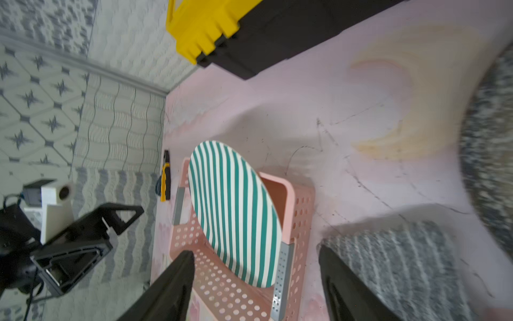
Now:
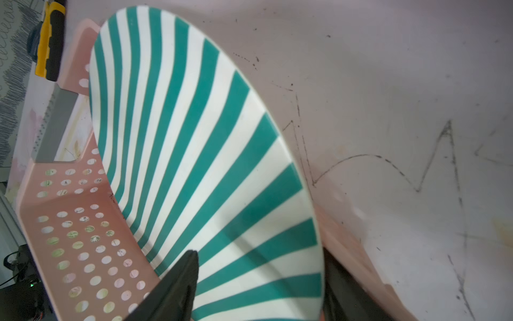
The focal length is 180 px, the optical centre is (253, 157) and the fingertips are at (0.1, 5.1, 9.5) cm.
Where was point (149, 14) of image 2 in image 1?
[203, 144]
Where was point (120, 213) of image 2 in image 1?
[211, 248]
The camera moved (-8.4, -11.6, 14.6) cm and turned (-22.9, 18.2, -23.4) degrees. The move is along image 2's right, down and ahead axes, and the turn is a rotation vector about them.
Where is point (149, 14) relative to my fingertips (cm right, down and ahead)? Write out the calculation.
Match in image 1: (203, 144)
Lens distortion: small
Corrected for the turn = (203, 144) rotated by (22.9, -18.2, 23.4) degrees = (150, 17)
Disparity in y = 17 - 14 = 3 px, too small to triangulate
Depth ≈ 8.6 cm
Right of the camera ≈ -5.0 cm
Down from the camera ≈ -6.4 cm
From the fingertips = (right, down, depth) - fingertips = (-5.0, -6.4, 8.6) - (0.1, 5.1, 9.5) = (-5.1, -11.5, -0.9) cm
Between the fingers? no
